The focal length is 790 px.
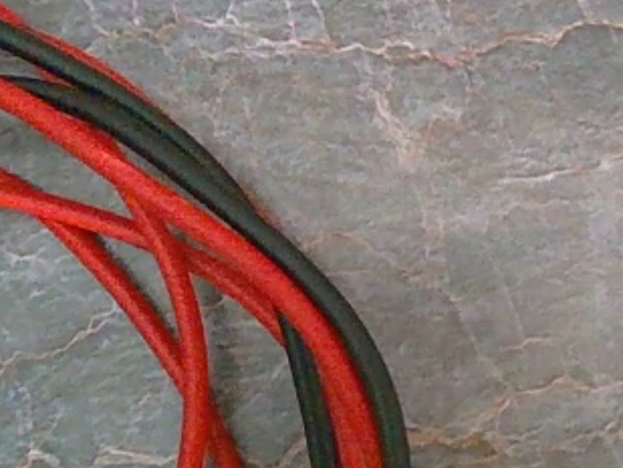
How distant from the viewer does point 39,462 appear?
0.114 metres

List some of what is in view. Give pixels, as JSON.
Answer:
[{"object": "cables", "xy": [363, 402]}]

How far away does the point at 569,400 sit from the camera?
0.105 m

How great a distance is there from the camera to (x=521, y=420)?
106 mm

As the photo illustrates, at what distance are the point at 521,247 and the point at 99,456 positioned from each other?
0.065m

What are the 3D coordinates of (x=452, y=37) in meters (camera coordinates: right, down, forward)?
(0.021, -0.028, 0.113)

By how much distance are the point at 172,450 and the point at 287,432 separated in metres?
0.016

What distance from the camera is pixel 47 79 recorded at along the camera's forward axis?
4.40 inches

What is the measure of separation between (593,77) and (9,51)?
81 millimetres

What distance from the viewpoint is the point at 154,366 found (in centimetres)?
11.3

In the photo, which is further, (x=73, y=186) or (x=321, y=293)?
(x=73, y=186)

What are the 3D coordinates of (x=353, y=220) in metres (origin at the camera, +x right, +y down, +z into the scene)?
(0.006, -0.002, 0.112)

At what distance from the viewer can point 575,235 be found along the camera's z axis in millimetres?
107

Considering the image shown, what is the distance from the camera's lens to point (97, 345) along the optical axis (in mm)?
115

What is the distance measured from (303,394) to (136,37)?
0.057 m

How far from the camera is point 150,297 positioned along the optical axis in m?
0.115
